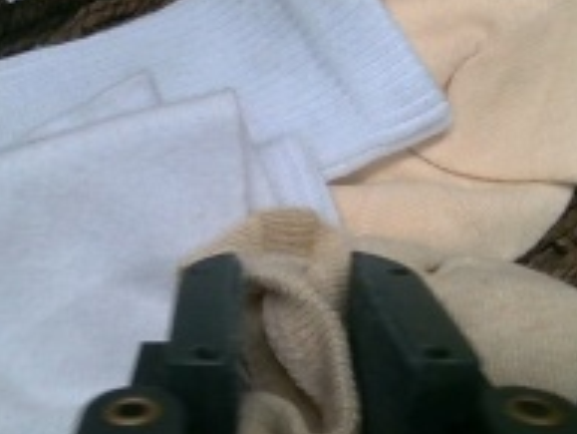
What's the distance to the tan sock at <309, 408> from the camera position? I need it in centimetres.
9.4 centimetres.
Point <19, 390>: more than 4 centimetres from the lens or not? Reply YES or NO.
YES.
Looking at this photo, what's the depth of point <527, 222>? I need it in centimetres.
15.5 centimetres.
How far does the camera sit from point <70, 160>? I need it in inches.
4.7 inches.
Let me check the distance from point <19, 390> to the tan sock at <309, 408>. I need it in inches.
1.7 inches.
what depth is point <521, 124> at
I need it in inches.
6.4 inches.
